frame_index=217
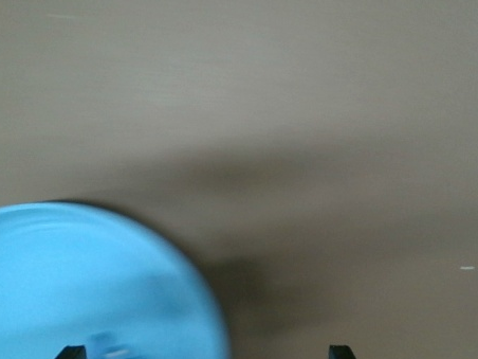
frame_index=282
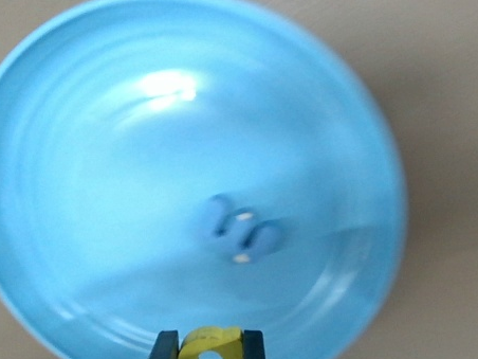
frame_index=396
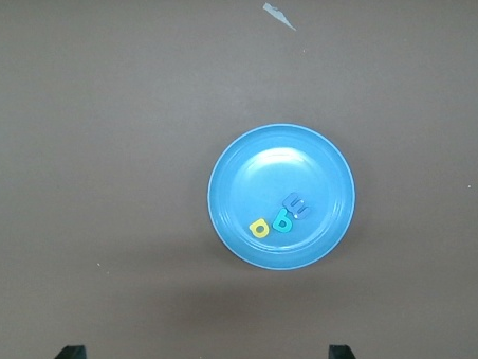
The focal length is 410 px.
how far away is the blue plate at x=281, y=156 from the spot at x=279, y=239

11.5 cm.

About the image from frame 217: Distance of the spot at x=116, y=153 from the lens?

24.9 cm.

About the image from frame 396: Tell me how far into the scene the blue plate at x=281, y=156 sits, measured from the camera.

56.9 cm.

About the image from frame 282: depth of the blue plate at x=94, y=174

20.0 cm.

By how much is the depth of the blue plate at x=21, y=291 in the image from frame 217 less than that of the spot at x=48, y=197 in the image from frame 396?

33.2 cm.

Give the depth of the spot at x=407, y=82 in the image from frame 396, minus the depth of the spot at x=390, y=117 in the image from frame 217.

31.3 cm.

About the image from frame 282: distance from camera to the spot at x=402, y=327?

22.0 cm.

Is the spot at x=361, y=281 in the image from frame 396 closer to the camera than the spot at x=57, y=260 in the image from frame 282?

No.

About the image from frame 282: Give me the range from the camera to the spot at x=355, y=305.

19.3 cm.

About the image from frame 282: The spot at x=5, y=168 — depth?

19.3 cm.

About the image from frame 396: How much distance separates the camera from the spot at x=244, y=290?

58.5 cm.

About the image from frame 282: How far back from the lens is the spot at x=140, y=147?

19.5 cm.

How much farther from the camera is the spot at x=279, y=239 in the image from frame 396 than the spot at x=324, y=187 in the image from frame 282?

38.2 cm.

